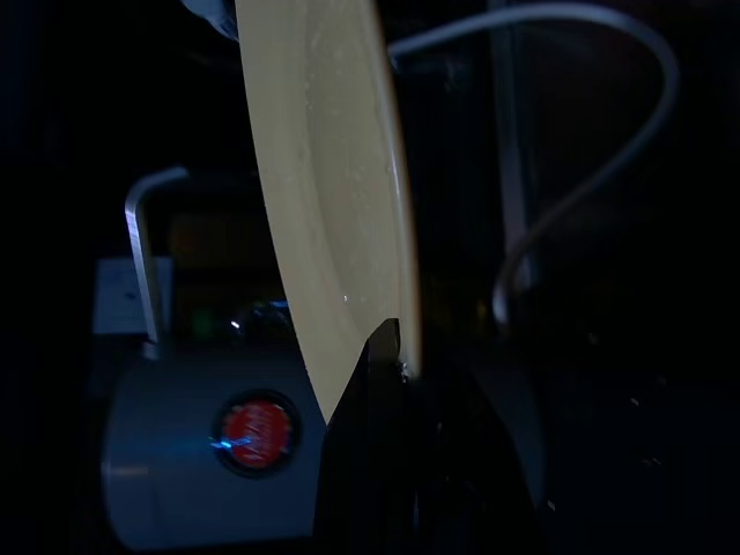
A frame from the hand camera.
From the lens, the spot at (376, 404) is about 0.075 m away.
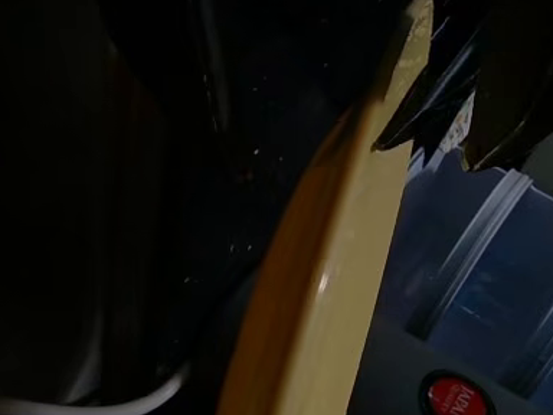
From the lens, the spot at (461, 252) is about 0.535 m away.
